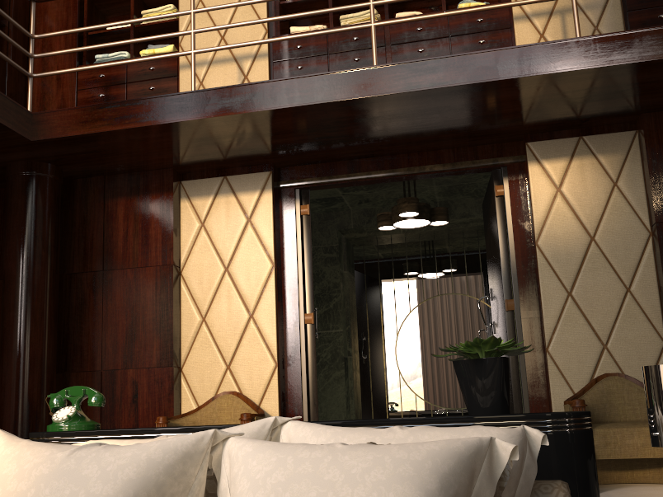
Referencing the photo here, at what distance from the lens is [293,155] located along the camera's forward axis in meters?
4.39

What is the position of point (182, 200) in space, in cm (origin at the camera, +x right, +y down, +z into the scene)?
(-93, -30, 454)

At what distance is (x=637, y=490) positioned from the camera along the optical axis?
11.0ft

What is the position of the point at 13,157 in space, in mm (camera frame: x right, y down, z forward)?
(-1839, -524, 4207)

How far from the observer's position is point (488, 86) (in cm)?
359

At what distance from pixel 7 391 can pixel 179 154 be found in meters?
1.64

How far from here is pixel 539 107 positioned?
152 inches

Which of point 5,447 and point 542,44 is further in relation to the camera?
point 542,44

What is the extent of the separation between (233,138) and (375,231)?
2207 mm

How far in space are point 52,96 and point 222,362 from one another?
2.21 metres

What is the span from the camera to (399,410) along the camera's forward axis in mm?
5894

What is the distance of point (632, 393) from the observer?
12.0ft

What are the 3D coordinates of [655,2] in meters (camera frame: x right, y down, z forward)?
(1.86, -1.41, 4.28)

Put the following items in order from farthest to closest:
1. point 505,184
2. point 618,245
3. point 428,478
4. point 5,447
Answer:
point 505,184 > point 618,245 > point 5,447 > point 428,478

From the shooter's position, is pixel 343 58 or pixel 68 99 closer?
pixel 343 58

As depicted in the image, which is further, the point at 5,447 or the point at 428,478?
the point at 5,447

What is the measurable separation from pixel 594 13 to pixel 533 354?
198cm

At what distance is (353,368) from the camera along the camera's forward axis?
19.3ft

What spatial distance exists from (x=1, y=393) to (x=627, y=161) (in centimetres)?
369

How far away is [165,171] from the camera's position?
451 cm

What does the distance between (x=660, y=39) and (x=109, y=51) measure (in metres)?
3.68

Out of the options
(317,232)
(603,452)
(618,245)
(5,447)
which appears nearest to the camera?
(5,447)

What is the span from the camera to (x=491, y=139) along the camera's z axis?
4294 mm
